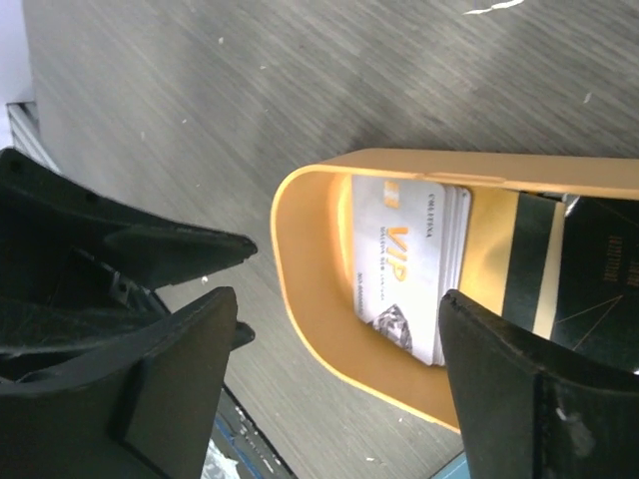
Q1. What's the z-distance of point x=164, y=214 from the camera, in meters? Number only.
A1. 0.374

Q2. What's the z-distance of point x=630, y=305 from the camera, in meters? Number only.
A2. 0.123

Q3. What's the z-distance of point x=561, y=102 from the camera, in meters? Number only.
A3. 0.136

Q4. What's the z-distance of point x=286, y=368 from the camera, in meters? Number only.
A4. 0.321

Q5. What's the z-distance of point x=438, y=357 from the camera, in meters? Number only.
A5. 0.188

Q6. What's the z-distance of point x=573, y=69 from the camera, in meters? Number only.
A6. 0.130

